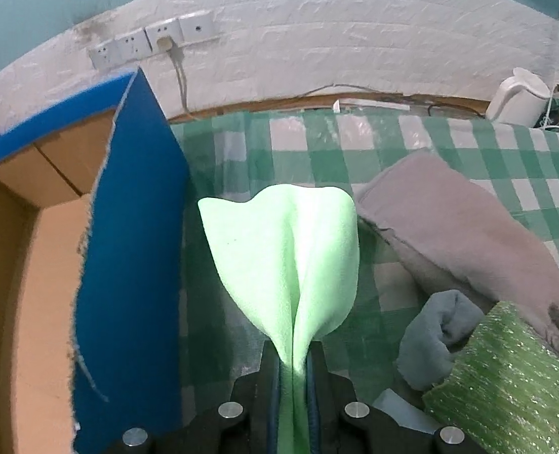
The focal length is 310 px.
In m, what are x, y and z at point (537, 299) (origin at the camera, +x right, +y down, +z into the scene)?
(0.170, 0.041, 0.148)

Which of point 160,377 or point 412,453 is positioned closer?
point 412,453

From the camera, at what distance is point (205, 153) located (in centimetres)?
26.8

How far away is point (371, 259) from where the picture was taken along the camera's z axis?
21.4 centimetres

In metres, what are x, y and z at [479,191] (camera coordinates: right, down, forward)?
(0.156, -0.033, 0.209)

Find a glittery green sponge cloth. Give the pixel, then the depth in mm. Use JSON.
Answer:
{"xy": [508, 389], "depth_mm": 115}

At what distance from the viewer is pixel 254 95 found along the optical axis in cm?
81.8

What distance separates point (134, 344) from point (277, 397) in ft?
0.284

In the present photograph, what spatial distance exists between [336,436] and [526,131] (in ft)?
1.221

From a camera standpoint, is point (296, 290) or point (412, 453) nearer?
point (412, 453)

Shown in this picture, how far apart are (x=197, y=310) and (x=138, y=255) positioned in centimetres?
6.6

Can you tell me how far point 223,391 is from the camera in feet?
0.562

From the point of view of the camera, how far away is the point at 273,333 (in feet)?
0.358

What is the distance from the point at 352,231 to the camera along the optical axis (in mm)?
143

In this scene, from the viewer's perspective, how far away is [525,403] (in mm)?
107

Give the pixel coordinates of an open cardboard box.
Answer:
(7, 292)

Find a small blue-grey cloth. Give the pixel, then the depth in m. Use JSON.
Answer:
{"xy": [438, 332], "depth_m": 0.146}

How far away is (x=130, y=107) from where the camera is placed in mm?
158

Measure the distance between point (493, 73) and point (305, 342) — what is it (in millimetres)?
1001

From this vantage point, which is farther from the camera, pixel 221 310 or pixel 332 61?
pixel 332 61

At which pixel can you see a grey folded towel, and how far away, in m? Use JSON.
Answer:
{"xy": [468, 227], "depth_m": 0.196}

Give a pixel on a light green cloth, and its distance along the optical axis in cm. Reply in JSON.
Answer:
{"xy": [291, 252], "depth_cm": 13.0}

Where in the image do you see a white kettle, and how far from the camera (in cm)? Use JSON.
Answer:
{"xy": [518, 100], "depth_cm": 56.3}
